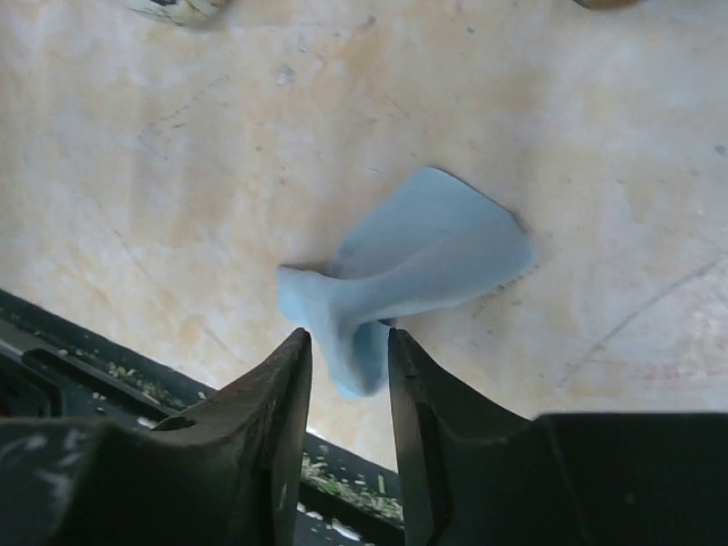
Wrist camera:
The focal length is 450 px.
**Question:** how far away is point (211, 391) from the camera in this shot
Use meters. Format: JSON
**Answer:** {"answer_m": 0.27}

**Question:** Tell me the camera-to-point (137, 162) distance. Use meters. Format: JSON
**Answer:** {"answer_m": 0.24}

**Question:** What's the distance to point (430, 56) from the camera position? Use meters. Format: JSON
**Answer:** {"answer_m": 0.17}

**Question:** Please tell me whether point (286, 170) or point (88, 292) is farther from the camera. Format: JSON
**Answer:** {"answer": "point (88, 292)"}

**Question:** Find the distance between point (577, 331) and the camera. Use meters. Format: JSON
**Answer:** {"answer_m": 0.16}

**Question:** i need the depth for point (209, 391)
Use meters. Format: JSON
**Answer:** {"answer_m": 0.27}

